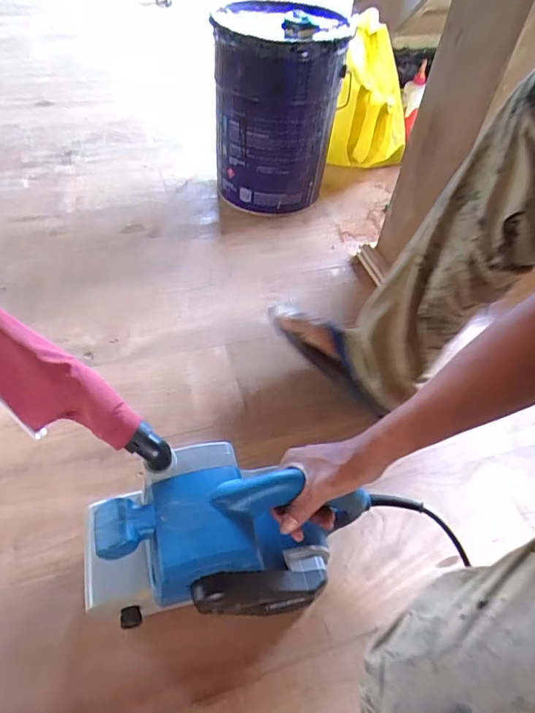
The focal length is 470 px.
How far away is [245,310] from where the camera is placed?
0.93m

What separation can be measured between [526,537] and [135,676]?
0.54 m

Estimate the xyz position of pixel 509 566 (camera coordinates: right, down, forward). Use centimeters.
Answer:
(20.6, 18.0, 39.7)

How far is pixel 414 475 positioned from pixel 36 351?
1.791ft

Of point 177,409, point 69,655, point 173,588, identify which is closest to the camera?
point 173,588

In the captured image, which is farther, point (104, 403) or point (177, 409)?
point (177, 409)

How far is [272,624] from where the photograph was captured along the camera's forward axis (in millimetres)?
557

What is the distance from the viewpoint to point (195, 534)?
18.14 inches

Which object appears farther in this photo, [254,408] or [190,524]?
[254,408]

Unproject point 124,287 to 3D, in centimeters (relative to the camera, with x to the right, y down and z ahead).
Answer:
(-28.9, -13.8, 94.3)

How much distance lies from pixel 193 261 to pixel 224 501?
638 millimetres

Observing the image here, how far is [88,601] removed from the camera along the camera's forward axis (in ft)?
1.60

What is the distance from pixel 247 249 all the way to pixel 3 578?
0.77m

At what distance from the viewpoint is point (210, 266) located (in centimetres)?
99.9

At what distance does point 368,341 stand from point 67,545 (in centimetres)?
51.6

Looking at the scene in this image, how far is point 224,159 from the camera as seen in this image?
1.09 m

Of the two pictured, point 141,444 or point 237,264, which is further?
point 237,264

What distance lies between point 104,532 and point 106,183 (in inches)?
38.16

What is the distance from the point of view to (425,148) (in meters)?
0.85

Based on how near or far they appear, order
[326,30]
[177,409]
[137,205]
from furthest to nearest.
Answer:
[137,205] → [326,30] → [177,409]

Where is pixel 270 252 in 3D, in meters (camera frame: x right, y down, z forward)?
(0.005, -0.232, 1.064)

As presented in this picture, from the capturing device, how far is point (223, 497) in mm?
486

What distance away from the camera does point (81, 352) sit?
81.4 cm
